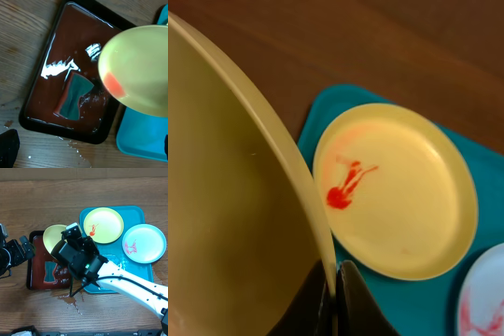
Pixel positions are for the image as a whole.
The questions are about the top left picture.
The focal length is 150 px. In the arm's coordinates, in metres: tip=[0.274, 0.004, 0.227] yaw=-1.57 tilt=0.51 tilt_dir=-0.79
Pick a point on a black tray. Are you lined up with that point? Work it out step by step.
Black tray: at (36, 88)
Spot straight below the gripper: (50, 88)
Offset right in the image ≈ -0.028 m
Offset up in the image ≈ 0.001 m
Image right, in the arm's axes = (cos(yaw), sin(yaw)) = (cos(-1.57), sin(-1.57)) = (0.001, -1.000)
Image up, in the arm's axes = (-sin(yaw), cos(yaw)) = (1.000, 0.001)
Move = offset right × image right + offset up × image up = -0.028 × (0.001, -1.000) + 0.001 × (1.000, 0.001) = (0.001, 0.028) m
Goal = tip + move = (0.274, 0.004) + (0.001, 0.028) = (0.275, 0.032) m
Distance to move = √(0.001² + 0.028²) = 0.028 m
Lined up (within 0.02 m)? 0.028 ≥ 0.02, so no
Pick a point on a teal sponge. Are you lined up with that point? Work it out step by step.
Teal sponge: at (74, 95)
Spot straight below the gripper: (50, 88)
Offset right in the image ≈ 0.050 m
Offset up in the image ≈ -0.016 m
Image right, in the arm's axes = (cos(yaw), sin(yaw)) = (cos(-1.57), sin(-1.57)) = (0.001, -1.000)
Image up, in the arm's axes = (-sin(yaw), cos(yaw)) = (1.000, 0.001)
Move = offset right × image right + offset up × image up = 0.050 × (0.001, -1.000) + (-0.016) × (1.000, 0.001) = (-0.016, -0.050) m
Goal = tip + move = (0.274, 0.004) + (-0.016, -0.050) = (0.258, -0.046) m
Distance to move = √((-0.016)² + (-0.050)²) = 0.052 m
Lined up (within 0.02 m)? 0.052 ≥ 0.02, so no
